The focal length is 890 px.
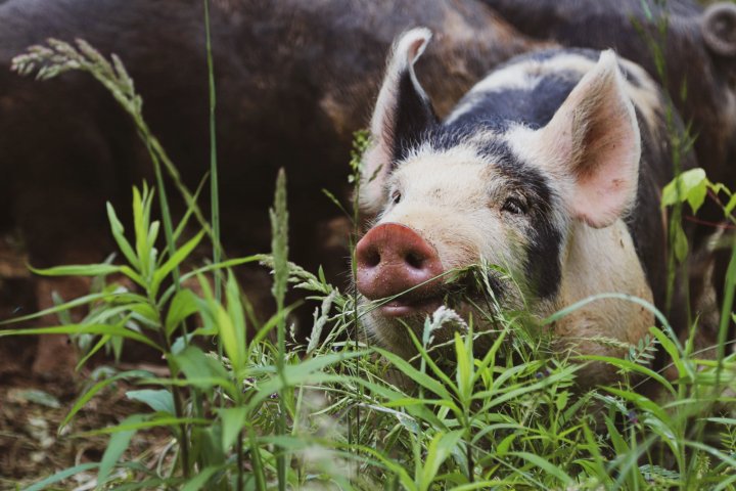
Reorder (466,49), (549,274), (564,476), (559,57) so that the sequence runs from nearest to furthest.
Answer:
(564,476)
(549,274)
(559,57)
(466,49)

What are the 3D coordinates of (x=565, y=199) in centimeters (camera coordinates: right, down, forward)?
(55, -13, 247)

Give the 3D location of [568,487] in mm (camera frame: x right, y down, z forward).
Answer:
(312, 376, 1379)

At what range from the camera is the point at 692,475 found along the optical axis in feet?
4.50

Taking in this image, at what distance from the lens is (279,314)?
3.53 ft

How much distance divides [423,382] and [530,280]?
3.28ft

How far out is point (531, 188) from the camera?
2.38 meters

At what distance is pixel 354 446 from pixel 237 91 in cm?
283

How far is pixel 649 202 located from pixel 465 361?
195cm

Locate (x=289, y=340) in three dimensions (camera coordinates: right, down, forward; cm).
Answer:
(-33, 40, 374)

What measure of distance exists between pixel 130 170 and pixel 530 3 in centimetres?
200

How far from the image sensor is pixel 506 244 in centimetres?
222

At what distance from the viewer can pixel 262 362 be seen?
1.56 metres

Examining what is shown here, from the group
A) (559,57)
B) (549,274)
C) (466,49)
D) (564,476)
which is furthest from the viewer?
(466,49)

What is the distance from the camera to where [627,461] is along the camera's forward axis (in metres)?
1.27

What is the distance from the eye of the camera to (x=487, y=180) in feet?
7.49

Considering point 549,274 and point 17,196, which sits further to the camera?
point 17,196

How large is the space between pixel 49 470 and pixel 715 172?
3.18 meters

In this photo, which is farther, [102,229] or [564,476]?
[102,229]

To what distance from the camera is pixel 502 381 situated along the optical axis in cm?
144

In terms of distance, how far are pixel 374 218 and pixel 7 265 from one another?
215 centimetres

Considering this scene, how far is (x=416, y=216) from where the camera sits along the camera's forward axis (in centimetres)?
205

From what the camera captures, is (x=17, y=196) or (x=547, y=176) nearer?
(x=547, y=176)
